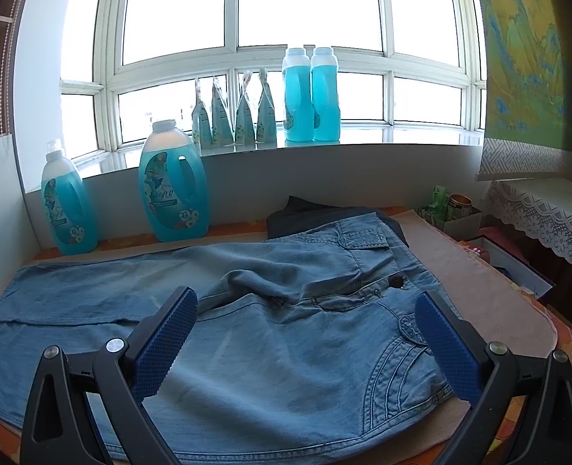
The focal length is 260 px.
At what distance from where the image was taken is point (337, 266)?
1.269ft

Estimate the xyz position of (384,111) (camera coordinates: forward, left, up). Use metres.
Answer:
(1.338, -0.566, 0.705)

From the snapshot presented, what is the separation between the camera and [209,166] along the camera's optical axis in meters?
0.597

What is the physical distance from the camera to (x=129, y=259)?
20.10 inches

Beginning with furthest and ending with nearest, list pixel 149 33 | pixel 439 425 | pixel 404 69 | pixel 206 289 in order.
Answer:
pixel 404 69, pixel 149 33, pixel 206 289, pixel 439 425

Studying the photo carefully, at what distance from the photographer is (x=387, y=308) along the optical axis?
0.998 ft

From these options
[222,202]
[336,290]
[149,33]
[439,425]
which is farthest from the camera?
[149,33]

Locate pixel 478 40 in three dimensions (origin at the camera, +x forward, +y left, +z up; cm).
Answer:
(108.8, -133.9, 134.6)

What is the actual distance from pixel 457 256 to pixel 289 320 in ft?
1.239

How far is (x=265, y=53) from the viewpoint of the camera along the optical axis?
3.556 ft

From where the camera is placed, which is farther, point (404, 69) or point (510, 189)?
point (404, 69)

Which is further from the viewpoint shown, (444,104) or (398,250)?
(444,104)

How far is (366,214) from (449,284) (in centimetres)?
22.6

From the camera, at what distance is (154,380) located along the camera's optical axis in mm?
71

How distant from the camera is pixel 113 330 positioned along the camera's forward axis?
0.323 metres

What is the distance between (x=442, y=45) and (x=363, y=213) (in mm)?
1591

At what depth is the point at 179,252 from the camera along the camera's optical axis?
0.518m

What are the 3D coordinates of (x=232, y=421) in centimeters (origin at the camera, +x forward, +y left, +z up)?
(20.3, 5.5, -18.3)

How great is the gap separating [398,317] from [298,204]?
1.379ft

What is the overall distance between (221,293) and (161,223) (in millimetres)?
288

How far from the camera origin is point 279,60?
1112mm

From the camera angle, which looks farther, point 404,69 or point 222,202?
point 404,69

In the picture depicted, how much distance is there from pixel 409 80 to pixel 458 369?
1.693 metres
